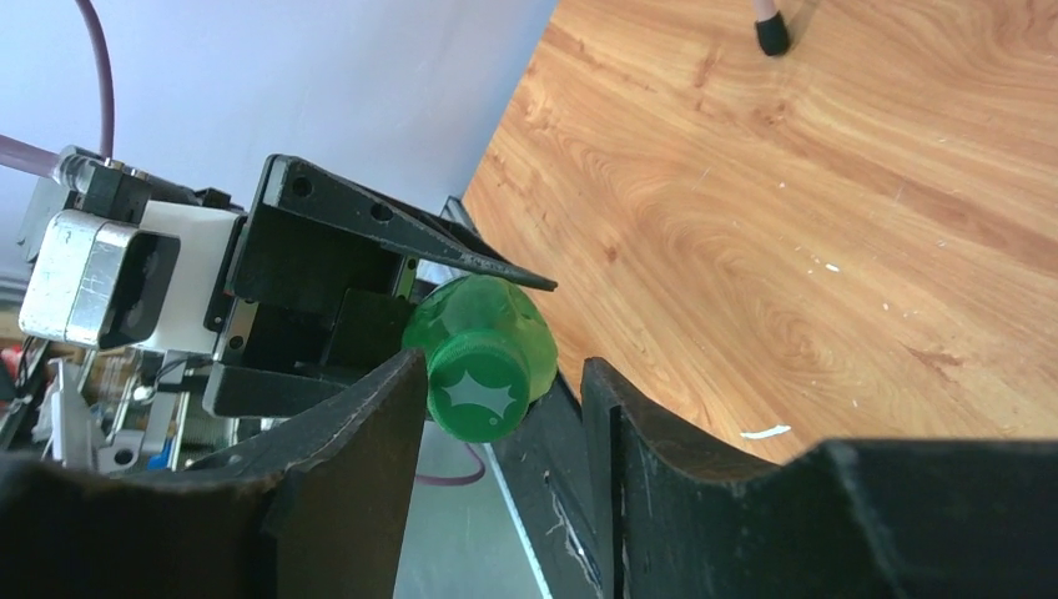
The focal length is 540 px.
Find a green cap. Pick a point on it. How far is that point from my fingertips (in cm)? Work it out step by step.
Where the fingertips would meet: at (502, 361), depth ~ 14.9 cm
Green cap: at (479, 371), depth ~ 14.8 cm
Forward = object depth - fingertip depth = 14.8 - 14.9 = -0.1 cm
Right of the fingertips ~ -0.6 cm
Down from the fingertips ~ 0.3 cm
Total distance = sqrt(forward**2 + right**2 + down**2) = sqrt((-0.1)**2 + (-0.6)**2 + 0.3**2) = 0.7 cm
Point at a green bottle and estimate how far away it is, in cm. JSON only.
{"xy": [479, 330], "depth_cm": 16.5}
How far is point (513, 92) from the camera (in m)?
0.741
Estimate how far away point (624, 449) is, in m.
0.086
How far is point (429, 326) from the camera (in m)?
0.191
